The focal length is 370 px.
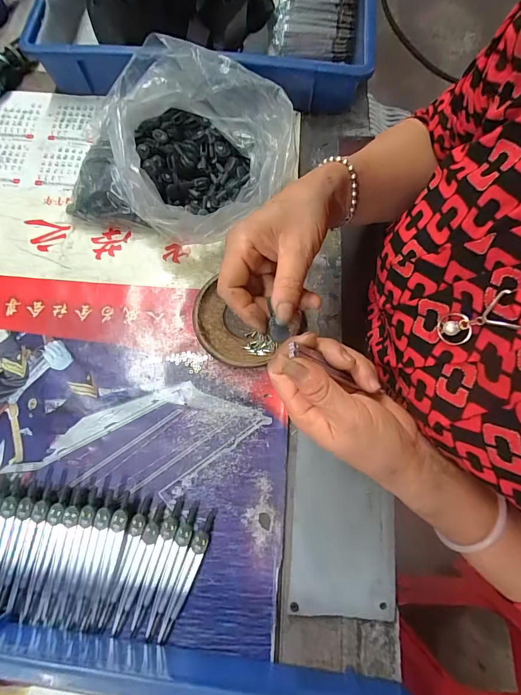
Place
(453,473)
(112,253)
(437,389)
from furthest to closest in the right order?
1. (112,253)
2. (453,473)
3. (437,389)

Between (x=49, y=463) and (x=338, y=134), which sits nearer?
(x=49, y=463)

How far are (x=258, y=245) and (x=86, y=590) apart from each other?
343 millimetres

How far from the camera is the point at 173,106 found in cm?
37.5

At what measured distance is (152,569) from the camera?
35.6 centimetres

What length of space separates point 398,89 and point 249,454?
1202 mm

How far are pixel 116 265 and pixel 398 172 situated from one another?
32.1 cm

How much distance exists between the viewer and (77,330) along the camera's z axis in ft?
1.31

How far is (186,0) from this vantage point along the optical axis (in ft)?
1.40

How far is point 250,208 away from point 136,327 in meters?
0.18

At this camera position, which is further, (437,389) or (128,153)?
(128,153)

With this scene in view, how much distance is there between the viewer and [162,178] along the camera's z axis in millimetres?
398

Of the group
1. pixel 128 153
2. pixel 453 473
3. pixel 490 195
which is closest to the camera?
pixel 490 195

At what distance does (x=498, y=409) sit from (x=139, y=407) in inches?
12.28

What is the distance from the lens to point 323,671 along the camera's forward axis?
34.4 centimetres

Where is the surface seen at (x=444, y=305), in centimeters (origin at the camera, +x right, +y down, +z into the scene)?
(12.5, -3.2, 25.7)

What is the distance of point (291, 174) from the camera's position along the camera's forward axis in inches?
15.58

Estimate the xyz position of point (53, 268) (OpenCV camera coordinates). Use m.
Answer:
(-0.245, -0.096, 0.410)

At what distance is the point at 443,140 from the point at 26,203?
18.54 inches

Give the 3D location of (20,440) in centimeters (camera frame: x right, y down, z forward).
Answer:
(-24.7, 9.1, 37.4)

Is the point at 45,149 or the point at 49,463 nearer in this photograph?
the point at 49,463

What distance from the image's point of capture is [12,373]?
384 mm

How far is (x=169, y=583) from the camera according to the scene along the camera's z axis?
0.35 m
